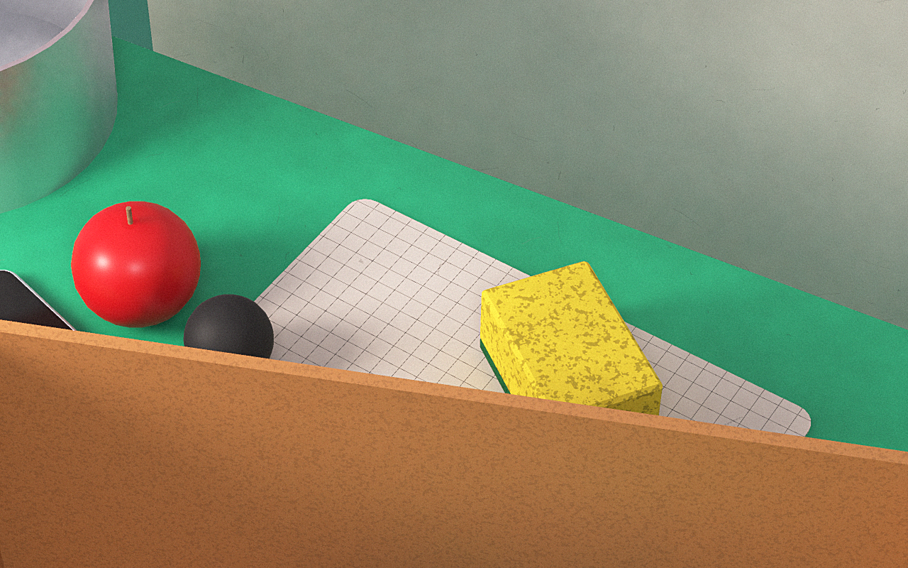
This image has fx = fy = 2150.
Seen from the camera, the ball at 230,326 lies at a depth of one hundred centimetres.
The distance from the camera to the sponge at 565,343 is one hundred centimetres.
The spot at 119,317 sits one hundred three centimetres from the camera.
In the depth comparison of the spot at 4,439 and the spot at 186,69, the closer one is the spot at 4,439.
